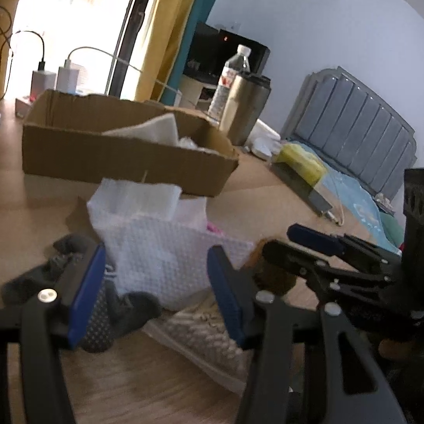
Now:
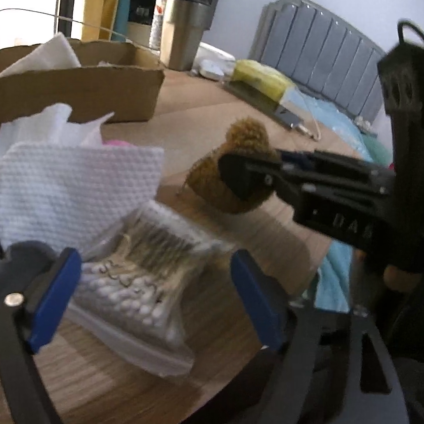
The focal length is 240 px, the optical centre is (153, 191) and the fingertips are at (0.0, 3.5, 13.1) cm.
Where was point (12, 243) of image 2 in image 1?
[127, 292]
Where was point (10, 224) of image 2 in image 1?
[126, 276]
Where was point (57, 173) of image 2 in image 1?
[171, 244]
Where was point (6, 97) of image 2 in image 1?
[109, 155]
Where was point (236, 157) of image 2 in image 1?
[281, 247]
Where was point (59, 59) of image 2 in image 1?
[164, 136]
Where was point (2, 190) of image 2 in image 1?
[122, 248]
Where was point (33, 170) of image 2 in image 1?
[152, 237]
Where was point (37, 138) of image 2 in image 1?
[150, 208]
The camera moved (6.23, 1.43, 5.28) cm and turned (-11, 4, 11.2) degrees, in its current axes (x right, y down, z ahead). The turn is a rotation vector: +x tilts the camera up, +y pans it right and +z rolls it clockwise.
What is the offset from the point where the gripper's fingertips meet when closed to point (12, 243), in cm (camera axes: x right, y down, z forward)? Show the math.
Match in image 1: (127, 292)
Lens distortion: too large to triangulate
Estimated depth ≈ 11.9 cm
Right of the camera ≈ -8.2 cm
Down from the camera ≈ 3.0 cm
Offset = (right, down, depth) − fingertips = (-8.2, 3.0, 11.9) − (0.0, 3.5, 13.1) = (-8.2, -0.5, -1.2) cm
Would the fingertips close on that exact spot? no
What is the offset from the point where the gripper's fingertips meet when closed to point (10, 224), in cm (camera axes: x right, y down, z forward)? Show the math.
Match in image 1: (126, 276)
Lens distortion: too large to triangulate
Estimated depth ≈ 12.3 cm
Right of the camera ≈ -8.5 cm
Down from the camera ≈ 2.0 cm
Offset = (right, down, depth) − fingertips = (-8.5, 2.0, 12.3) − (0.0, 3.5, 13.1) = (-8.5, -1.5, -0.8) cm
Would the fingertips close on that exact spot? no
